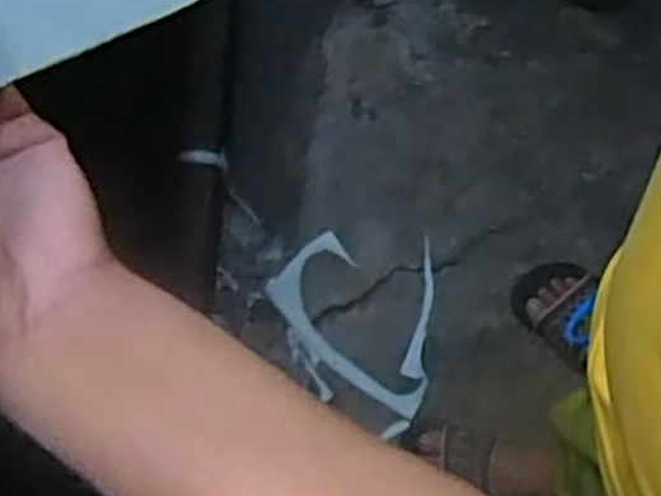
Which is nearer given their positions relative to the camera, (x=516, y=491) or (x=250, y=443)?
(x=250, y=443)

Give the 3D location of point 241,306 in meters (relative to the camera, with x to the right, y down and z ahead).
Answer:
(-0.113, 0.074, 1.271)

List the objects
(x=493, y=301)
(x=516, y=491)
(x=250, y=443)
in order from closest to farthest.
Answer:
(x=250, y=443) < (x=516, y=491) < (x=493, y=301)

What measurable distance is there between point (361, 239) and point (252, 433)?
96.2cm

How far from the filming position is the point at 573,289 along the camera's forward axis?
1222 millimetres

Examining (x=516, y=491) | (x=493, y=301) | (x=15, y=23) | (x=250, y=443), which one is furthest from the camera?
(x=493, y=301)

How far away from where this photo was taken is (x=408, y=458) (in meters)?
0.34

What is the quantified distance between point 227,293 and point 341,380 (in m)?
0.18

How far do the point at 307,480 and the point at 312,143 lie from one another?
97.9cm

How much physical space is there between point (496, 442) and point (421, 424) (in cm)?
9.7

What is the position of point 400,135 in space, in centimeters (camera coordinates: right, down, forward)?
(9.4, -15.0, 129.2)

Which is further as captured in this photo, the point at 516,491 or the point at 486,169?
the point at 486,169

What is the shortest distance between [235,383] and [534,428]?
0.96 metres

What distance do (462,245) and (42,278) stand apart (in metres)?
0.99

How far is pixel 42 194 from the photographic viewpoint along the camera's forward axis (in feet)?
1.15

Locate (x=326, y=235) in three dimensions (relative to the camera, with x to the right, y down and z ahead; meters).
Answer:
(-0.005, -0.017, 1.284)

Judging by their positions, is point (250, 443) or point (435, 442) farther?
point (435, 442)

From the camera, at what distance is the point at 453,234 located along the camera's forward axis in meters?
1.29

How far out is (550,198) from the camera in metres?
1.29

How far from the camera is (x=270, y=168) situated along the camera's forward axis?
127.0 cm

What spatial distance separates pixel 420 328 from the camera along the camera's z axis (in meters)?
1.26

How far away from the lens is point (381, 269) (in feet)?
4.20

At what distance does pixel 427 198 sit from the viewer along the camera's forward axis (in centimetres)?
129.4
